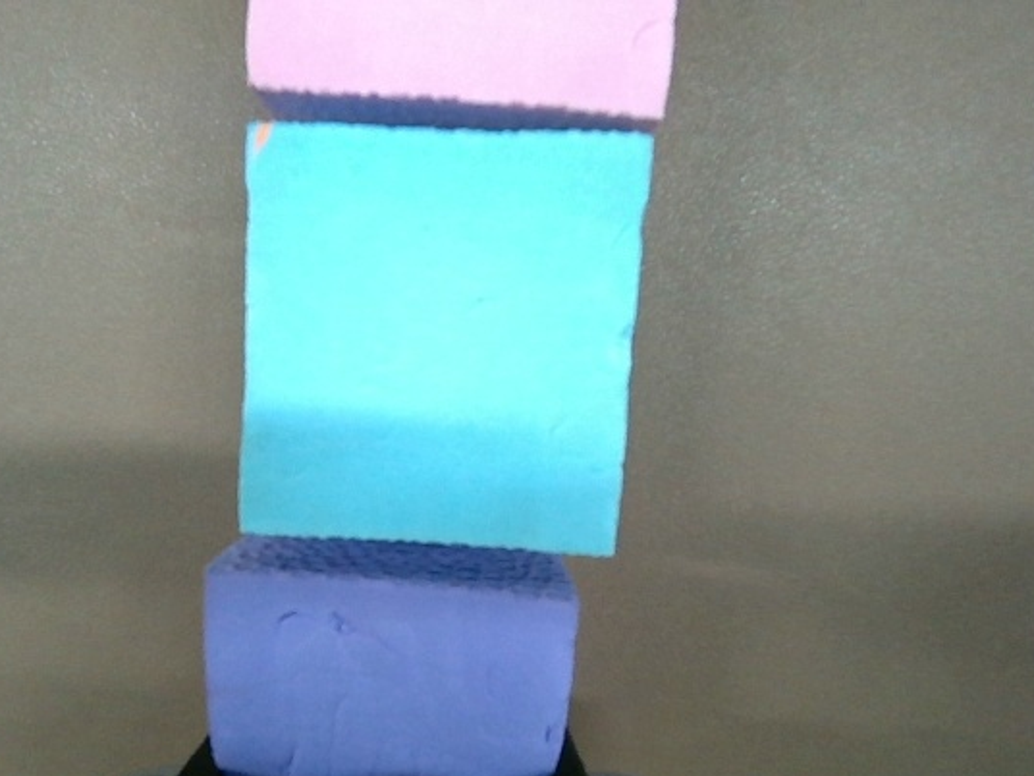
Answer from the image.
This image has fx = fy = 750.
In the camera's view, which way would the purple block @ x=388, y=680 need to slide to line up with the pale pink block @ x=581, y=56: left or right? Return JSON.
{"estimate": "right"}
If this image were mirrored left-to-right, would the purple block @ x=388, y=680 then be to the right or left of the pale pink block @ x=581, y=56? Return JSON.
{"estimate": "right"}
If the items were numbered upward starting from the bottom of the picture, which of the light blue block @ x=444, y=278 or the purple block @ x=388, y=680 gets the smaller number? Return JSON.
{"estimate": "the purple block"}
